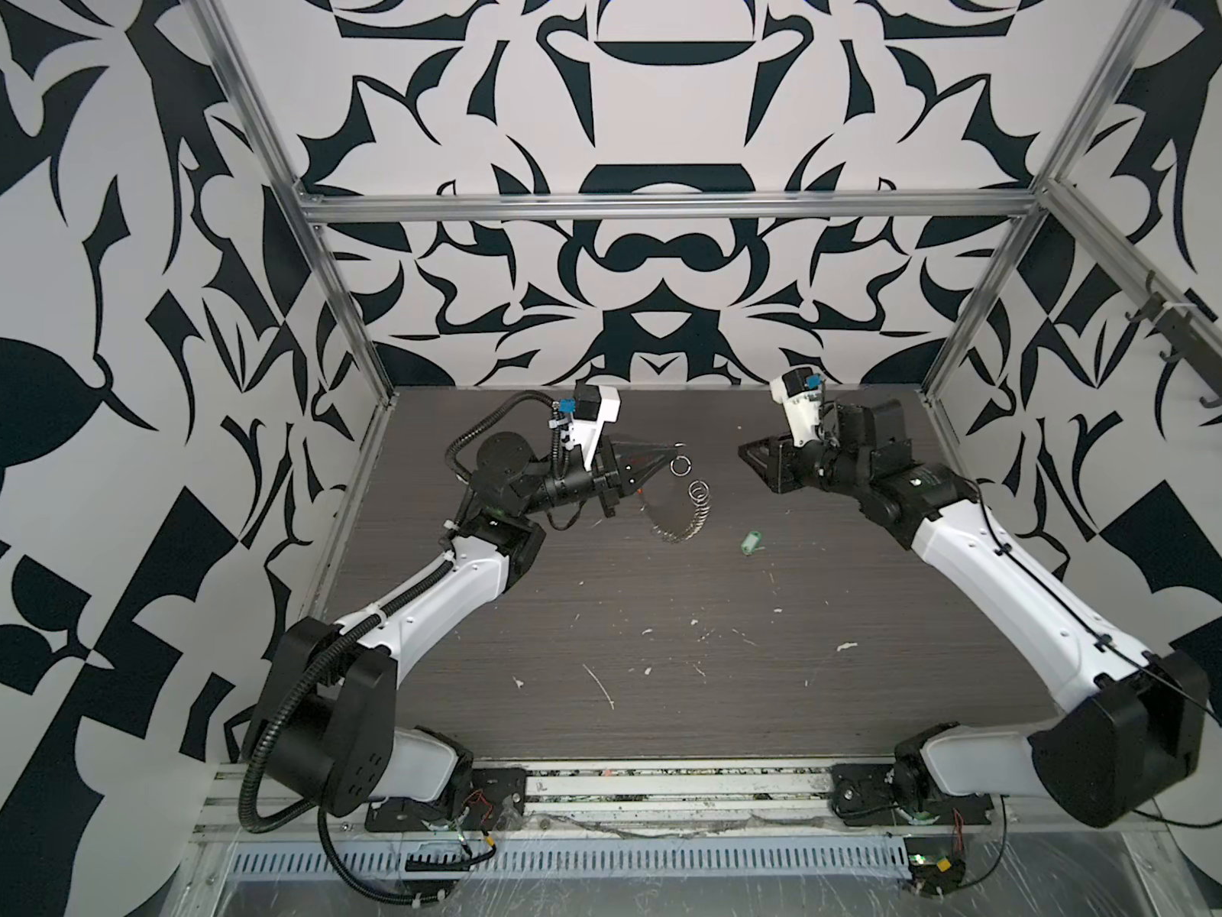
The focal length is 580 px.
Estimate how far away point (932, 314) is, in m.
1.153
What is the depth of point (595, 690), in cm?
85.1
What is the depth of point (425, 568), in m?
0.555
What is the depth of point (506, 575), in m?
0.611
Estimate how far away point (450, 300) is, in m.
1.121
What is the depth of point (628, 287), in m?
1.104
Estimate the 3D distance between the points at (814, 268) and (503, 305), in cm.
59.8
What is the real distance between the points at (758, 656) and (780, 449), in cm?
38.1
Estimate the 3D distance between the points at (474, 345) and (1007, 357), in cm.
102.2
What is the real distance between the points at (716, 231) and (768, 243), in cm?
9.7
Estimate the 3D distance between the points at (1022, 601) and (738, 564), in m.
0.531
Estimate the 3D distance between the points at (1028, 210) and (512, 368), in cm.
98.7
